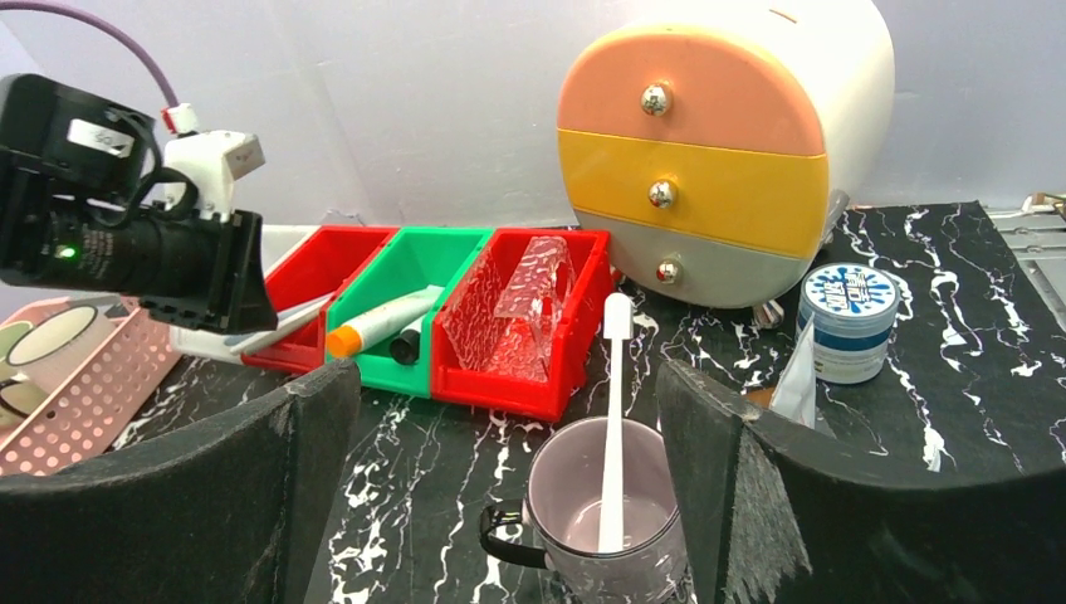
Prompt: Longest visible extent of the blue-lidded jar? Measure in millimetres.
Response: My estimate is 89 mm.

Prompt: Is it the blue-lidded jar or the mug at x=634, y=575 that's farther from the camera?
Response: The blue-lidded jar sits farther back.

